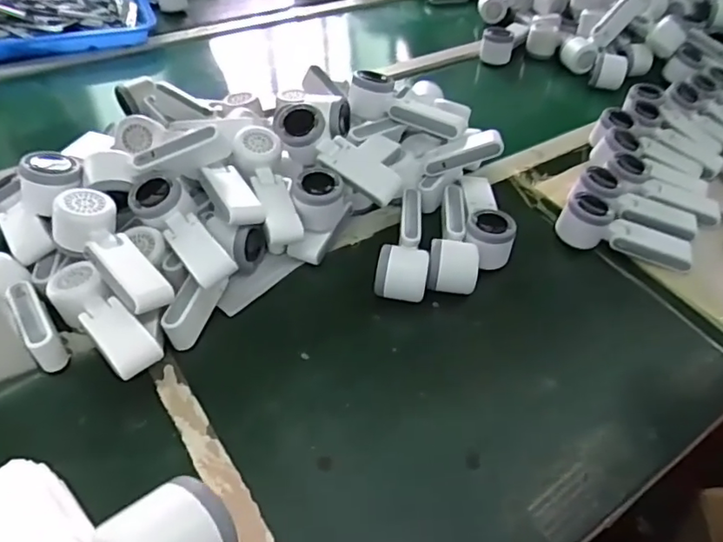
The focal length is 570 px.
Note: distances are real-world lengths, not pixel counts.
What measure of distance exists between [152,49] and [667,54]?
96.0 centimetres

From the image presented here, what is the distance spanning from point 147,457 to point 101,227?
24.2 cm

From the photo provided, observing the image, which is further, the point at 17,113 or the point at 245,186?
the point at 17,113

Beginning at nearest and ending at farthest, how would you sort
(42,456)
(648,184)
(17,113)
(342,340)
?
(42,456) < (342,340) < (648,184) < (17,113)

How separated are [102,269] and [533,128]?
895mm

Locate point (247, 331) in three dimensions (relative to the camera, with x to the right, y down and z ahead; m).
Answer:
(-0.118, 0.063, 0.595)

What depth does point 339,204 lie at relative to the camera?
2.189 ft

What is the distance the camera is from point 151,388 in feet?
1.789

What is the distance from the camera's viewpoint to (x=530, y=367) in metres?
0.552

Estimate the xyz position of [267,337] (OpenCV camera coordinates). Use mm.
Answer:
(-97, 69, 590)

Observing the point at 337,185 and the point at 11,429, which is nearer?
the point at 11,429

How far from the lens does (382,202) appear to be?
642 millimetres

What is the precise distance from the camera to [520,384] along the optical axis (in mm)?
552

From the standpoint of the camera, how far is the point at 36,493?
441 mm

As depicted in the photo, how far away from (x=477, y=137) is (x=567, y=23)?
0.588 m

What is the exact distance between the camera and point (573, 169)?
0.815 metres

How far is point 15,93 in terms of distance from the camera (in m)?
1.032

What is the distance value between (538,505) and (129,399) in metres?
0.380

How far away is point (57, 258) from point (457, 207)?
453mm

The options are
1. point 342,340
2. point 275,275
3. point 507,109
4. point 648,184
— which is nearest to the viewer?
point 342,340

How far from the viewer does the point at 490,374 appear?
1.846 ft

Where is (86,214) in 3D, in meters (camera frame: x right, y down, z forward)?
(-0.280, -0.057, 0.595)

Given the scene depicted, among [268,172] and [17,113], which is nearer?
[268,172]
